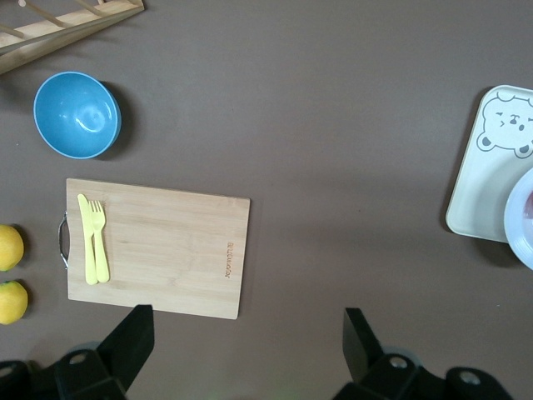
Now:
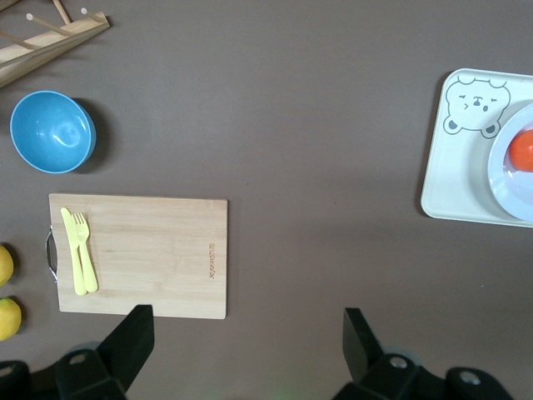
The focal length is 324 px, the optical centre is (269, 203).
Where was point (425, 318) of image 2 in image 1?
[437, 333]
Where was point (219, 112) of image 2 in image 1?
[250, 109]
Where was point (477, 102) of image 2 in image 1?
[514, 121]
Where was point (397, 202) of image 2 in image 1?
[422, 215]
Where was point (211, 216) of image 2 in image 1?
[232, 214]
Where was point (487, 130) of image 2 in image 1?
[521, 150]
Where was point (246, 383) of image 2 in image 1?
[251, 385]
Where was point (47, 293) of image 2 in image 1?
[56, 280]
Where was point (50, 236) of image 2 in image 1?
[64, 221]
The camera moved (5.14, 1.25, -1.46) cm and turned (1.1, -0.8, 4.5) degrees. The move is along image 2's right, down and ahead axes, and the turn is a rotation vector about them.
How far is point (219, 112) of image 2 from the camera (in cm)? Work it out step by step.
In image 1: (250, 109)
Lens distortion: small
With the camera's turn undone = (250, 109) rotated by (-1.1, 0.8, -4.5) degrees = (248, 117)
Disparity in x = 248 - 219 = 29 px
Pixels from centre = 248 - 269 = -21 px
Depth = (focal length * move right - pixels from centre * move ahead) / disparity = (324 * 5.14 - (-21) * (-1.46)) / 29 = (1665.36 - 30.66) / 29 = 1634.7 / 29 = 56.4 cm
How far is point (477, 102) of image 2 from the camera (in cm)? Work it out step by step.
In image 1: (514, 121)
Lens distortion: small
With the camera's turn undone = (514, 121) rotated by (-1.1, 0.8, -4.5) degrees = (513, 108)
Disparity in x = 513 - 477 = 36 px
Pixels from centre = 513 - 269 = 244 px
Depth = (focal length * move right - pixels from centre * move ahead) / disparity = (324 * 5.14 - 244 * (-1.46)) / 36 = (1665.36 - (-356.24)) / 36 = 2021.6 / 36 = 56.2 cm
